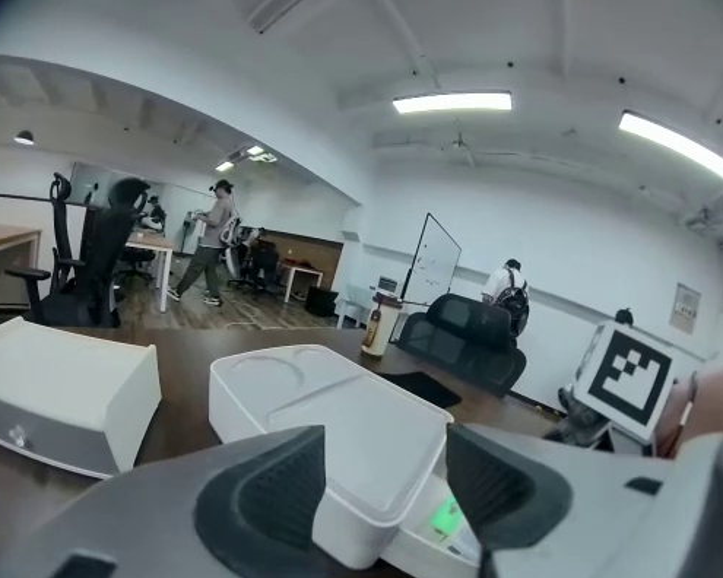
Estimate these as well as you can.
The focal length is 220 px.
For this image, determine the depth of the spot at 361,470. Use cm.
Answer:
It's roughly 14.2 centimetres from the lens.
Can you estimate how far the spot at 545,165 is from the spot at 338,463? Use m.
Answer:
My estimate is 3.417 metres.
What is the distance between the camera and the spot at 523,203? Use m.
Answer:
Approximately 2.365 metres.
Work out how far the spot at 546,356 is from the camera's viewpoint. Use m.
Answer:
It's about 2.003 metres away.
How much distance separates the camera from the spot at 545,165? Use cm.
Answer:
Maybe 204.0 centimetres.
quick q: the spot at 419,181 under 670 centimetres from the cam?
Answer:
yep
